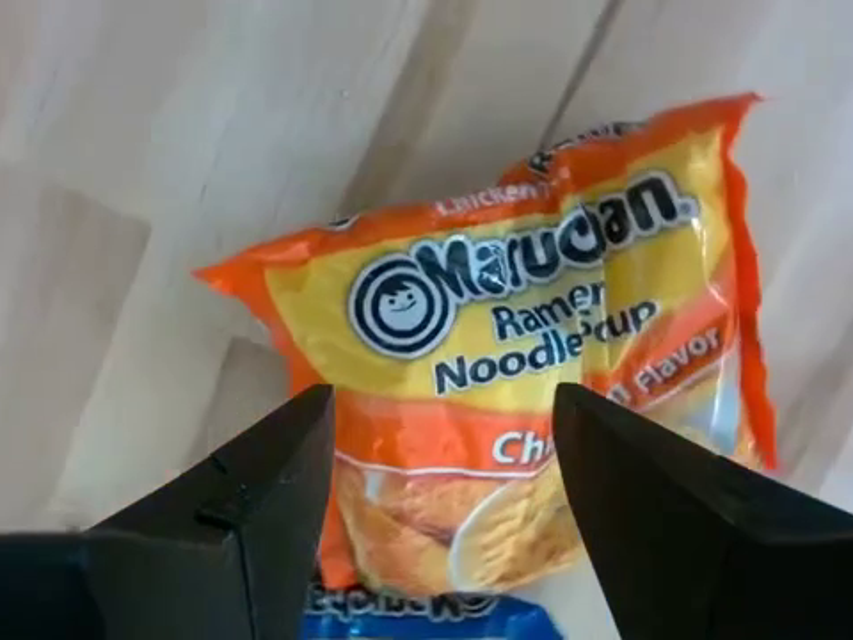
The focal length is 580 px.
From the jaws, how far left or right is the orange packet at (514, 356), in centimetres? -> 1.5 cm right to line up with the orange packet at (514, 356).
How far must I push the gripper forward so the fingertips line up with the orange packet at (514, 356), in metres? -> 0.025 m.
